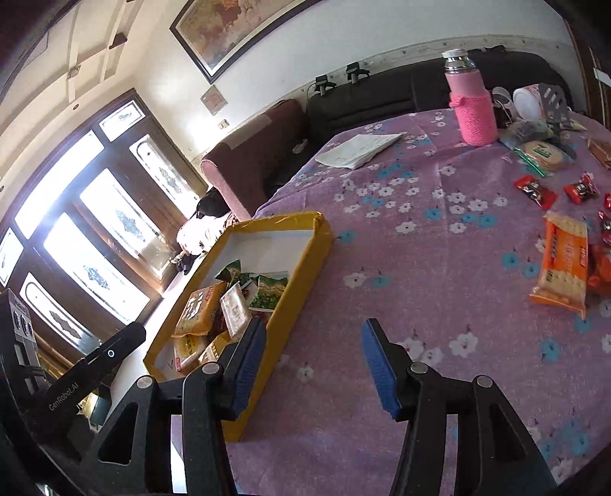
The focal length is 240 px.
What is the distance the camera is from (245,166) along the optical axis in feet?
4.458

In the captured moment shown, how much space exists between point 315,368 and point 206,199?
200.5 centimetres

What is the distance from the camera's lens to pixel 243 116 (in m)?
2.018

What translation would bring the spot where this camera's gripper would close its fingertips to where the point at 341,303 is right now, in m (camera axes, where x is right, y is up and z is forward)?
(0.032, -0.009, 0.129)

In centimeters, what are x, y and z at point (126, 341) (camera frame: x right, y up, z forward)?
(-13.4, -5.7, 12.3)

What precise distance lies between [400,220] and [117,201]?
3.250 m

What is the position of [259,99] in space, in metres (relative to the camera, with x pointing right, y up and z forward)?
(-0.495, 1.533, 1.782)

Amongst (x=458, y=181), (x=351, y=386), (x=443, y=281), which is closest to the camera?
(x=351, y=386)

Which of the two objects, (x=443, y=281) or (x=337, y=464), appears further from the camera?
(x=443, y=281)

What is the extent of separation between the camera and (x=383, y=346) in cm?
9.0

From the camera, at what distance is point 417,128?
18.39 inches

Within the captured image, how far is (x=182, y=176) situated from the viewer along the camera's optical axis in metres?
2.870

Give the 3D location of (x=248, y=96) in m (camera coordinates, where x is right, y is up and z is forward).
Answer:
(-0.608, 1.596, 1.784)

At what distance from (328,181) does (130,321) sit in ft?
10.377

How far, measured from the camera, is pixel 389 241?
0.284 metres

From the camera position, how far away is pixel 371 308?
9.21 inches

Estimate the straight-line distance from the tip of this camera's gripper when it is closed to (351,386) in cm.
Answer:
10.0

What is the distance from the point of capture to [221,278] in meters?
0.352

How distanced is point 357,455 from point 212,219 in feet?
7.054

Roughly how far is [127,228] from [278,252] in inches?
119.47

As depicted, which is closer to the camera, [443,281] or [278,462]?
[278,462]

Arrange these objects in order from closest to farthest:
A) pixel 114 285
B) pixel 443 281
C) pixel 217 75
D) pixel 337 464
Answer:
pixel 337 464
pixel 443 281
pixel 217 75
pixel 114 285

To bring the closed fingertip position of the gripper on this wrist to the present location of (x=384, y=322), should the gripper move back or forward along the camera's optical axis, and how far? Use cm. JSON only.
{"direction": "forward", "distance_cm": 8.7}

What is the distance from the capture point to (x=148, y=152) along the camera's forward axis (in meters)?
2.389

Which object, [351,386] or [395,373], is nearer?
[395,373]

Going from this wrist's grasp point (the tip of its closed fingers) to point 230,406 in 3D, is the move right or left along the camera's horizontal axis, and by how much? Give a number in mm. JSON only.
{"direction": "left", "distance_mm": 27}

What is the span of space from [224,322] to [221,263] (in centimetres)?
15.0
